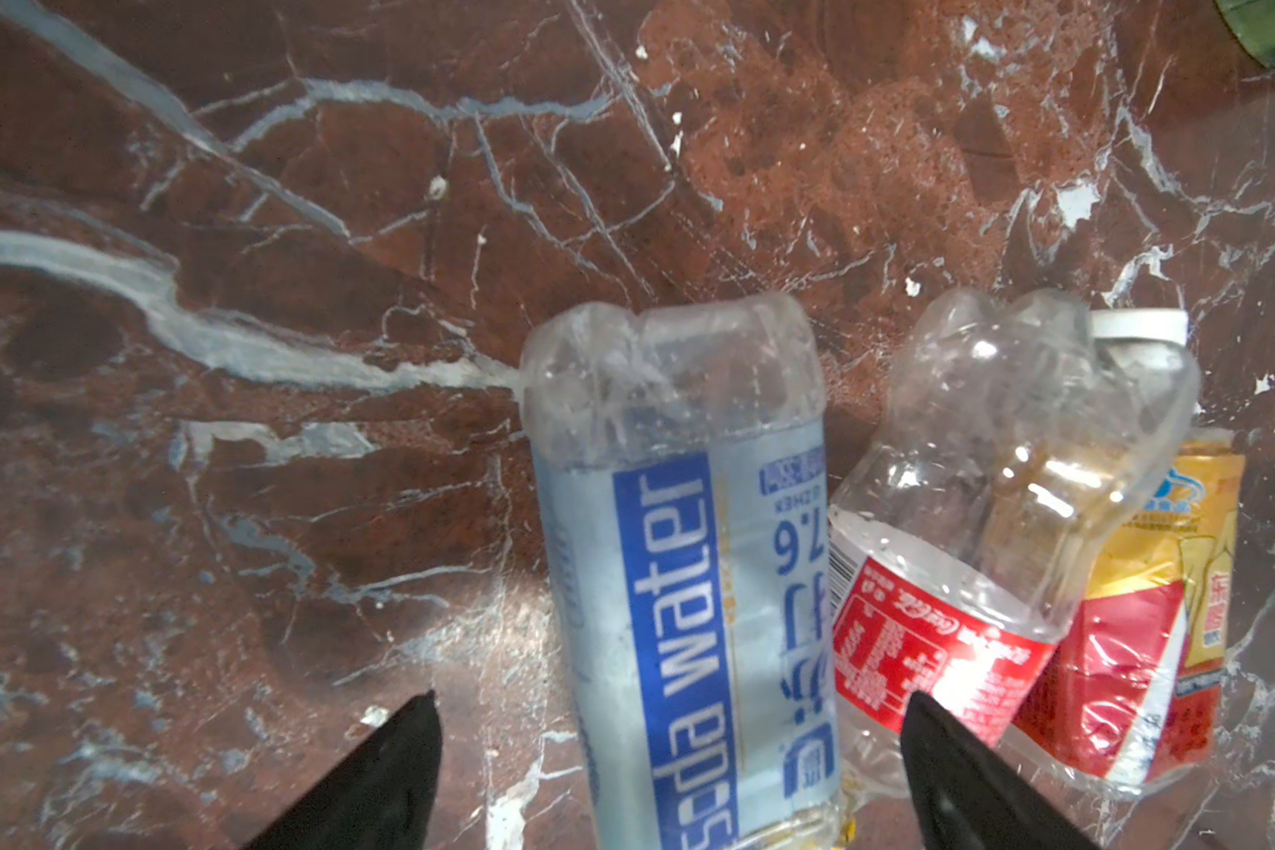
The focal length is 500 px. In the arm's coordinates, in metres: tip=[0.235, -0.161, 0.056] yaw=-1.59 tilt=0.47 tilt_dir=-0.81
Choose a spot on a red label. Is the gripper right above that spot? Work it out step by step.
Red label: pixel (912, 644)
Where the gripper would land: (664, 729)
Error right in the picture: about 0.059 m
Error up in the picture: about 0.005 m
Picture right, in the arm's axes = (cos(yaw), sin(yaw)) = (cos(-1.59), sin(-1.59)) = (-0.019, -1.000)
Picture up, in the arm's axes = (-sin(yaw), cos(yaw)) = (1.000, -0.019)
Move = error right * picture right + error up * picture up = 0.059 * (-0.019, -1.000) + 0.005 * (1.000, -0.019) = (0.004, -0.059) m
New position = tip + move = (0.235, -0.161) + (0.004, -0.059) = (0.239, -0.220) m
Distance to move = sqrt(0.004^2 + (-0.059)^2) = 0.059 m
Lined up (within 0.02 m)? 0.059 >= 0.02, so no
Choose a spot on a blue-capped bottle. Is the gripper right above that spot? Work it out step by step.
Blue-capped bottle: pixel (674, 403)
Where the gripper would land: (664, 729)
Error right in the picture: about -0.002 m
Error up in the picture: about 0.058 m
Picture right, in the arm's axes = (cos(yaw), sin(yaw)) = (cos(-1.59), sin(-1.59)) = (-0.019, -1.000)
Picture up, in the arm's axes = (-sin(yaw), cos(yaw)) = (1.000, -0.019)
Move = error right * picture right + error up * picture up = -0.002 * (-0.019, -1.000) + 0.058 * (1.000, -0.019) = (0.058, 0.001) m
New position = tip + move = (0.235, -0.161) + (0.058, 0.001) = (0.293, -0.160) m
Distance to move = sqrt(0.058^2 + 0.001^2) = 0.058 m
Lined up (within 0.02 m)? 0.058 >= 0.02, so no
